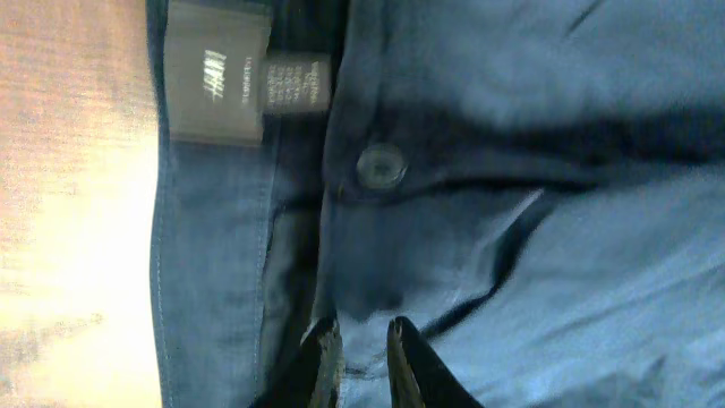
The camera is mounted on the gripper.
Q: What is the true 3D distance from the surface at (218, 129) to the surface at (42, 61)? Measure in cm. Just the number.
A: 5.1
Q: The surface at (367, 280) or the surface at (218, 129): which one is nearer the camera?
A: surface at (218, 129)
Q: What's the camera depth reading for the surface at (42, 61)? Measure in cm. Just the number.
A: 10.7
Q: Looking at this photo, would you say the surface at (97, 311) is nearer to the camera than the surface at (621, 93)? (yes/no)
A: Yes.
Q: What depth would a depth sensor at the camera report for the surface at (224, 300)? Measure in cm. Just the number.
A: 14.0
